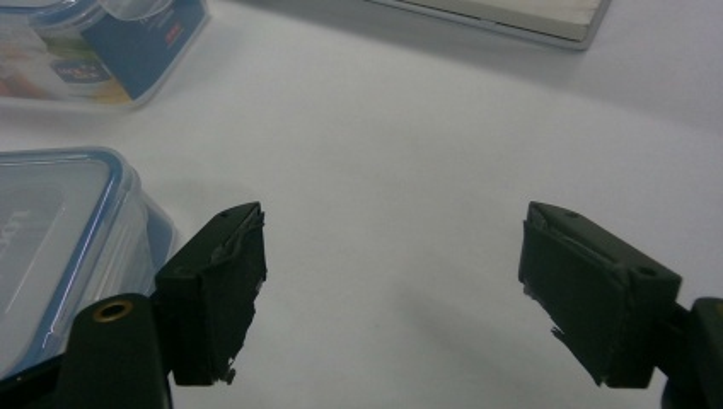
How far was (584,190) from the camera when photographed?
0.167 m

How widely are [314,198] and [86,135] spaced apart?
158 millimetres

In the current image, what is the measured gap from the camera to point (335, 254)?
164 millimetres

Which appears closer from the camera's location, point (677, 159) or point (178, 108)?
point (677, 159)

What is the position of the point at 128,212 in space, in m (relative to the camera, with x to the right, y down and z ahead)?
(-0.084, 0.003, 0.134)

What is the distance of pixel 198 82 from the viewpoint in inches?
9.51

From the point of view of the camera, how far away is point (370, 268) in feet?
0.521

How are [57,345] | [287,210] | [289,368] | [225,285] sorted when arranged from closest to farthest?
1. [225,285]
2. [57,345]
3. [289,368]
4. [287,210]

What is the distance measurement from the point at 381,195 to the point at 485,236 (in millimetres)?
51

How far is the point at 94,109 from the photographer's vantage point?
23.8cm

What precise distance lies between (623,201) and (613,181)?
1.1 centimetres

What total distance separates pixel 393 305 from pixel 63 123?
0.238 metres

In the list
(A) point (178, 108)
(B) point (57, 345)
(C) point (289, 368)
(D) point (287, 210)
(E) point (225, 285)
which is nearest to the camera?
(E) point (225, 285)

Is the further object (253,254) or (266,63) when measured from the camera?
(266,63)

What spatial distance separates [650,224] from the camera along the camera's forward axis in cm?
15.5

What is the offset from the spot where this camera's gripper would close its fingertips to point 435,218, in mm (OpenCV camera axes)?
(25, 0, 56)

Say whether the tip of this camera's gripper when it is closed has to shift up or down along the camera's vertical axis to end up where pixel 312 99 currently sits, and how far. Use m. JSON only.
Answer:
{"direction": "up", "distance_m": 0.068}

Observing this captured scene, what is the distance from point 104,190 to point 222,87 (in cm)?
12.6

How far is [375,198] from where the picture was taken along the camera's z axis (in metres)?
0.178

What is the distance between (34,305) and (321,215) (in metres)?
0.106

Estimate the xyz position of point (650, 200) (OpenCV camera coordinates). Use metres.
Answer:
(0.126, -0.002, 0.160)

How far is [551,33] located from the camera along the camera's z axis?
214 millimetres

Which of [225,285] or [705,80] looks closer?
[225,285]

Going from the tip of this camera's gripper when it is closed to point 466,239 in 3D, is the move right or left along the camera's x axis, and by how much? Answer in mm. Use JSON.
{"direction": "right", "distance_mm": 37}

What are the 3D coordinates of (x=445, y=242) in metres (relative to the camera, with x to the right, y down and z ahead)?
(0.037, 0.017, 0.161)

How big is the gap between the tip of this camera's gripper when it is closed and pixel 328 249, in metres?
0.060

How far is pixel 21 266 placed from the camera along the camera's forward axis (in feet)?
0.382
